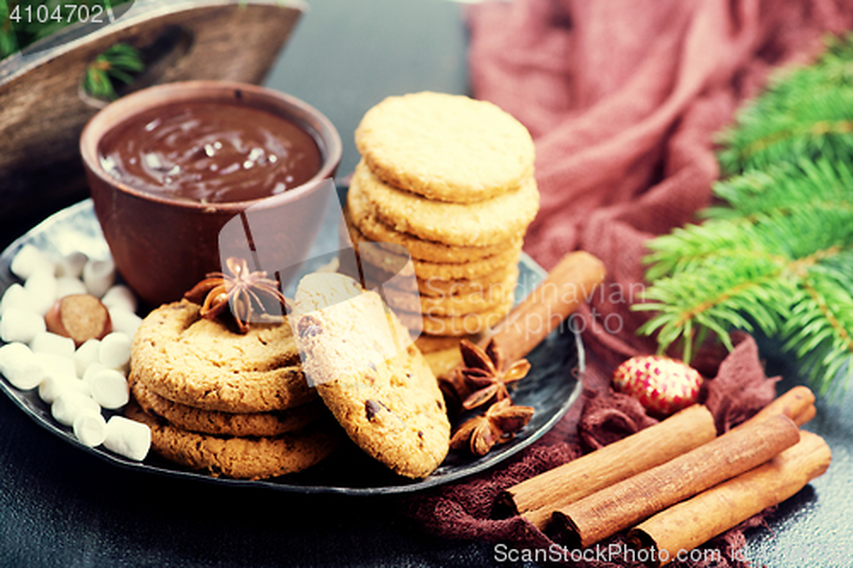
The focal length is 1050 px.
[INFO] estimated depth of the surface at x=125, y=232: 34.0 cm
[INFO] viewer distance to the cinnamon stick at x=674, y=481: 31.6 cm
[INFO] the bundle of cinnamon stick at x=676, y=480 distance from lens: 31.7 cm
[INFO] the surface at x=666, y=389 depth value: 34.7 cm
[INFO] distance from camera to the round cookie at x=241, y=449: 29.7 cm
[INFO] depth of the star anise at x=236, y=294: 31.5 cm
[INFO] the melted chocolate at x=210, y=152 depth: 35.0 cm
